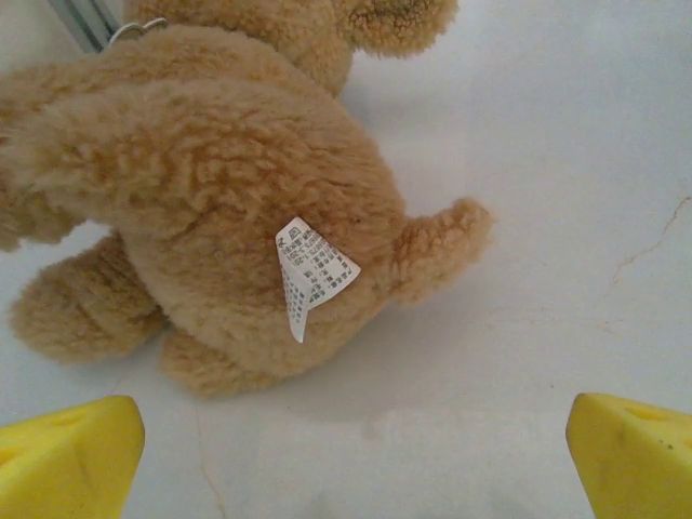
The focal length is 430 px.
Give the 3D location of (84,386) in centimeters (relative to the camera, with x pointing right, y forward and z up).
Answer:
(-12.5, 20.2, -6.1)

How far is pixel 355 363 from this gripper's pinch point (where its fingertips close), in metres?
0.093

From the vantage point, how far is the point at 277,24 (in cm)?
19.5

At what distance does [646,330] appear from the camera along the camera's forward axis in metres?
0.173

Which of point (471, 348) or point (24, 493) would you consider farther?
point (471, 348)

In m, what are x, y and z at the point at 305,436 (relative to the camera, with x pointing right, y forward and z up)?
(-0.017, 0.172, -0.072)

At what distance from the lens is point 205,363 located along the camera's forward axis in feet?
0.550

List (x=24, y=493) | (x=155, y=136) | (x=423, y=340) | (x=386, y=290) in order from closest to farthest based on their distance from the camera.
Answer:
1. (x=24, y=493)
2. (x=155, y=136)
3. (x=386, y=290)
4. (x=423, y=340)

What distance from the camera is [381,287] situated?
13.6 cm

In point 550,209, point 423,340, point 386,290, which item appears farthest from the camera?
point 550,209

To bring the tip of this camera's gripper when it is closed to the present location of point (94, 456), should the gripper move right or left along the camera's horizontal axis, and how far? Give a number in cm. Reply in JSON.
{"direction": "left", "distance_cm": 4.9}

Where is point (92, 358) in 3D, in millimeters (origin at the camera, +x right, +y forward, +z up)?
(-110, 183, -43)

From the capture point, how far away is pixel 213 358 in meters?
0.166

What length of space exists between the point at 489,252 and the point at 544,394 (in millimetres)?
69

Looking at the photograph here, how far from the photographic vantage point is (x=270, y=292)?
122 mm

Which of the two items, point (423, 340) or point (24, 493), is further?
point (423, 340)

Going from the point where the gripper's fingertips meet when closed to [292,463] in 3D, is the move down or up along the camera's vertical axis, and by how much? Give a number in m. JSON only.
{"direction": "down", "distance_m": 0.046}

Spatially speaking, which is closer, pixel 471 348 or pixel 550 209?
pixel 471 348

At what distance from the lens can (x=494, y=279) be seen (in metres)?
0.197

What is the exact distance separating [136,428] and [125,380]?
0.123 meters

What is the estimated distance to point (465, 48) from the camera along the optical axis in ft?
0.991

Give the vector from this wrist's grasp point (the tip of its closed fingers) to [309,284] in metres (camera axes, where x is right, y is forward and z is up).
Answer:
(-0.011, 0.021, 0.028)

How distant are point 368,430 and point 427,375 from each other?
0.033m

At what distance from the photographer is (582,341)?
0.175 m

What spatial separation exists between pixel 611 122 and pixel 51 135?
266mm

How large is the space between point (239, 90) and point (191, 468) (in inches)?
5.80

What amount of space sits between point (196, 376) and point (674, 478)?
15.5 centimetres
